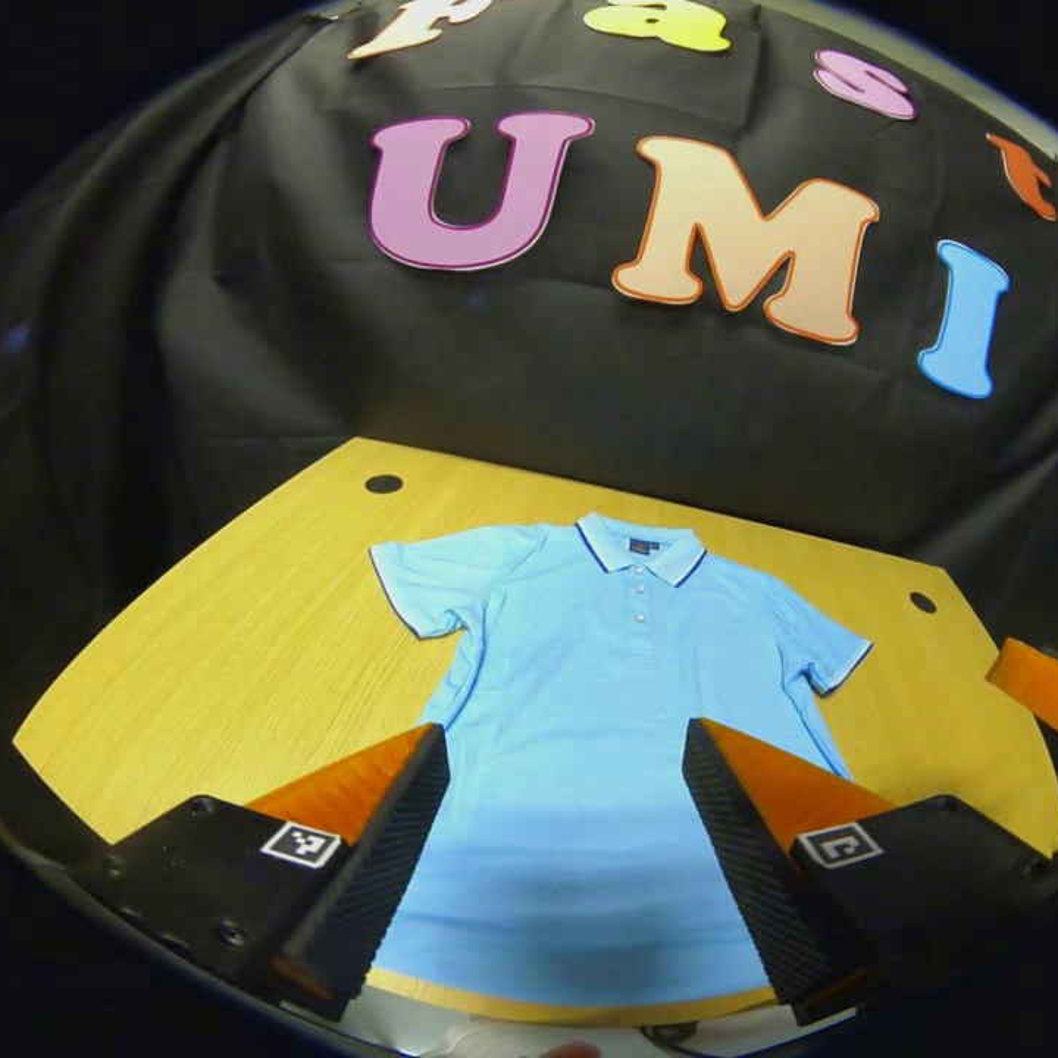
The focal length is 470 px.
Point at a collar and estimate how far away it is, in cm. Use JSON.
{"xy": [681, 553], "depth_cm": 55.2}
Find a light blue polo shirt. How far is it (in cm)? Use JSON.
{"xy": [628, 634], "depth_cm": 43.9}
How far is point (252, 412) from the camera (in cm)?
62.7
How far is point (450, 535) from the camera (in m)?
0.53
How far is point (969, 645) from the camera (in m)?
0.48
